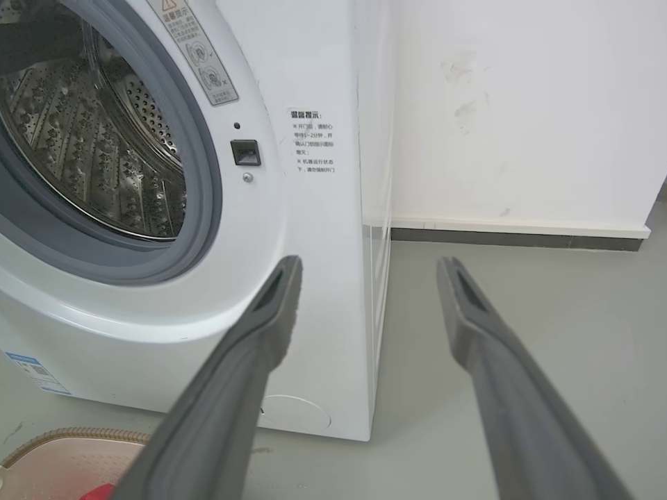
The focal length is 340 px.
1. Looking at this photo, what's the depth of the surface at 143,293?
437 millimeters from the camera.
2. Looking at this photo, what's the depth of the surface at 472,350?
83 millimeters from the camera.
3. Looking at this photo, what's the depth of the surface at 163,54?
262 millimeters from the camera.
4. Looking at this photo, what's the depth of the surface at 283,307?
89 millimeters from the camera.
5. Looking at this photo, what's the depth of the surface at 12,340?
545 millimeters from the camera.
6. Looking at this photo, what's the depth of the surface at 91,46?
627 millimeters from the camera.
